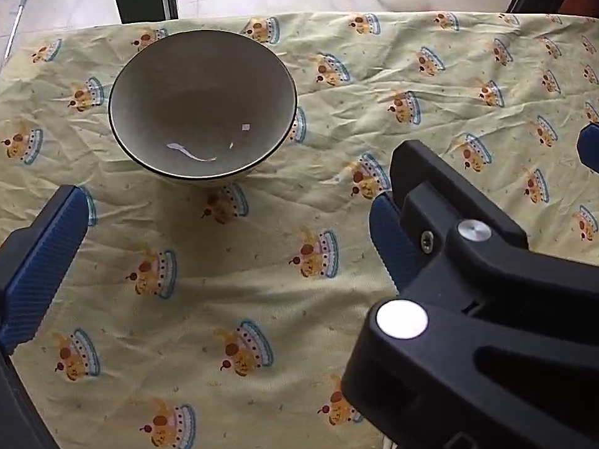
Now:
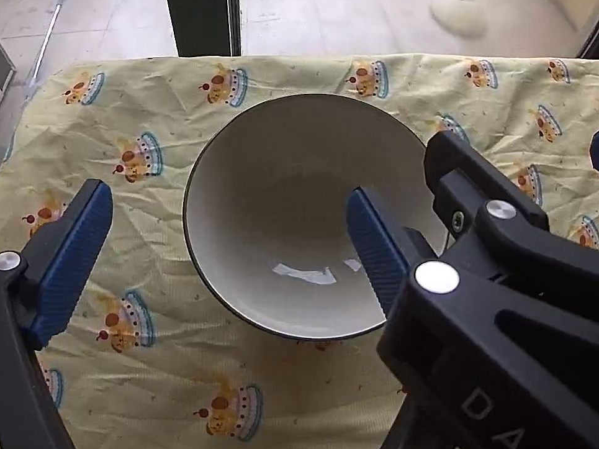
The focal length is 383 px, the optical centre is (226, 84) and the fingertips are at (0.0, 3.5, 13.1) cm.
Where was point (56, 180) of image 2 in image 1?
[26, 114]
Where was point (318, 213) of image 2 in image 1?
[215, 117]
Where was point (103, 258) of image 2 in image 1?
[60, 166]
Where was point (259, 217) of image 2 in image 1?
[169, 121]
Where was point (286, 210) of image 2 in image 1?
[190, 116]
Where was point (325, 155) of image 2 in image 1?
[214, 75]
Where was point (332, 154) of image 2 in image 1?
[219, 74]
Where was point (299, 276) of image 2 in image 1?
[197, 157]
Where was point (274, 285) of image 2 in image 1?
[183, 171]
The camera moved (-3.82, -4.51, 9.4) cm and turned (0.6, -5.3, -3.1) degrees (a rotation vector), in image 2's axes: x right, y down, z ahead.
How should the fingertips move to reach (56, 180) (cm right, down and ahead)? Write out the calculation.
Same point in image 1: (26, 114)
Lens distortion: too large to triangulate
Depth by eye: about 24.5 cm
Right of the camera: about -12.0 cm
Down from the camera: about 6.8 cm
Offset = (right, down, depth) - fingertips = (-12.0, 6.8, 24.5) - (0.0, 3.5, 13.1) = (-12.0, 3.3, 11.4) cm
Would the fingertips close on that exact spot? no
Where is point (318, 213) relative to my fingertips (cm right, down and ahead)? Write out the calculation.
Same point in image 1: (215, 117)
Lens distortion: too large to triangulate
Depth by eye: about 20.5 cm
Right of the camera: about 5.3 cm
Down from the camera: about 7.3 cm
Offset = (right, down, depth) - fingertips = (5.3, 7.3, 20.5) - (0.0, 3.5, 13.1) = (5.3, 3.8, 7.4) cm
Would the fingertips close on that exact spot? no
